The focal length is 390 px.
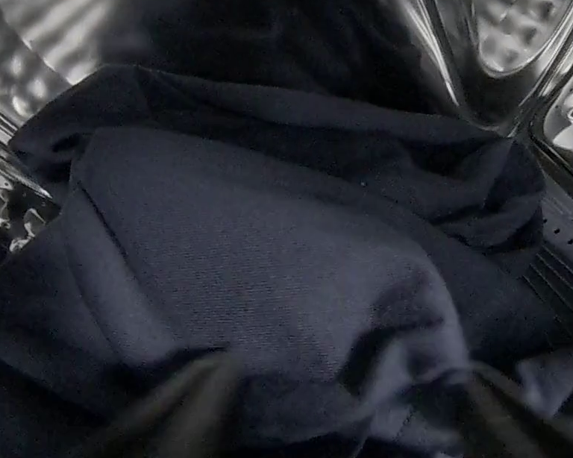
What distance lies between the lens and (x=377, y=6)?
188 mm

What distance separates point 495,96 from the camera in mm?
246

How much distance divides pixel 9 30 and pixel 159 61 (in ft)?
0.302

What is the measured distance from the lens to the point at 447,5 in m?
0.191

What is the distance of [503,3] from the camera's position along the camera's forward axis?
0.660 ft

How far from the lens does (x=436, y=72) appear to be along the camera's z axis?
0.224 m

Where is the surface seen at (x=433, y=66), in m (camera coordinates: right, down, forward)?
(0.093, -0.102, 0.221)

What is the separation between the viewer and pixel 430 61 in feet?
0.712

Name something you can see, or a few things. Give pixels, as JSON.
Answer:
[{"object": "crumpled navy garment", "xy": [289, 247]}]

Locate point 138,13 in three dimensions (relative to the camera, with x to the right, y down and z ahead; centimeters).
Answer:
(-8.2, -11.1, 18.1)

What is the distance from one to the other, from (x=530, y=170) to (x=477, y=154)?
0.027m

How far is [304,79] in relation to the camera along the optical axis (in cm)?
21.0

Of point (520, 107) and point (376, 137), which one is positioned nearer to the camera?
point (376, 137)

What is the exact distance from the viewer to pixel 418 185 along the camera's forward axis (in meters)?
0.148

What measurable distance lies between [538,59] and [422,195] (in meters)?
0.185

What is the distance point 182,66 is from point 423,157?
0.139 metres

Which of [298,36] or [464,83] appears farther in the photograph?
[464,83]
